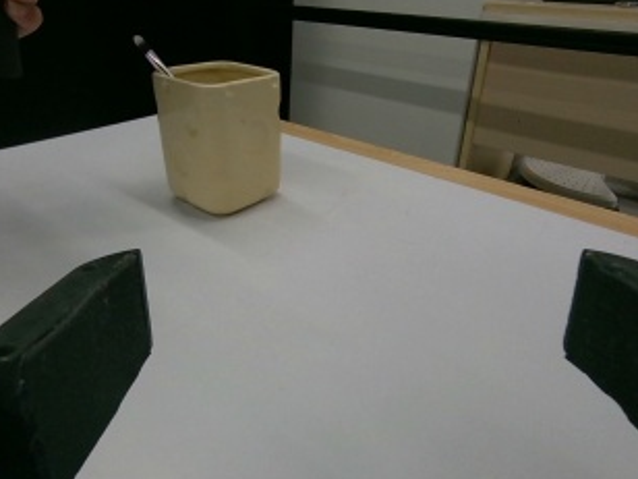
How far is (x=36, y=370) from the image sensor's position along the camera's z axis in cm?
5.7

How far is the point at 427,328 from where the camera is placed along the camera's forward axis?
0.268m

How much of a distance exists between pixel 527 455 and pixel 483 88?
56.61 inches

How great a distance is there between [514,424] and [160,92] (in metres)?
0.329

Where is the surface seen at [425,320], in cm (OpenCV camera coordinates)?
(6.5, 4.9, 27.4)

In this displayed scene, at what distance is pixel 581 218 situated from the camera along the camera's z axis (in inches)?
17.80

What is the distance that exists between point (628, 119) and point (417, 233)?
119.8cm

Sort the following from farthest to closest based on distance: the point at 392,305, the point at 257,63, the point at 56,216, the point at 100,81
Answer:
the point at 257,63 > the point at 100,81 > the point at 56,216 > the point at 392,305

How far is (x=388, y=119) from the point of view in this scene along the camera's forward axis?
1.649m

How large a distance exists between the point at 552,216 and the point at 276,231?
0.245 m

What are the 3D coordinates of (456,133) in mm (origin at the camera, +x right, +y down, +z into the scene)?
(466, -357, 1519)

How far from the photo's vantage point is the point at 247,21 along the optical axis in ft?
4.531

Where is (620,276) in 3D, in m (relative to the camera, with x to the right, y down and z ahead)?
(0.053, 0.007, 0.080)

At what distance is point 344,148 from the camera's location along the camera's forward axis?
579 millimetres

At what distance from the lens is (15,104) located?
36.21 inches

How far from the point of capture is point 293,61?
177.8cm

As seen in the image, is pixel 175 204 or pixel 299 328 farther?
pixel 175 204

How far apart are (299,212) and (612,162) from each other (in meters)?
1.268

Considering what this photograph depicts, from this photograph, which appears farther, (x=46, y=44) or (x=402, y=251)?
(x=46, y=44)

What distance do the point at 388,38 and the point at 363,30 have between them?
0.099 meters

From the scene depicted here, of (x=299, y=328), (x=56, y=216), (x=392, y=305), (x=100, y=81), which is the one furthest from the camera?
(x=100, y=81)

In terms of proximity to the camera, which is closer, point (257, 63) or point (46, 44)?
point (46, 44)

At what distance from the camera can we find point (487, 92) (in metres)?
1.439
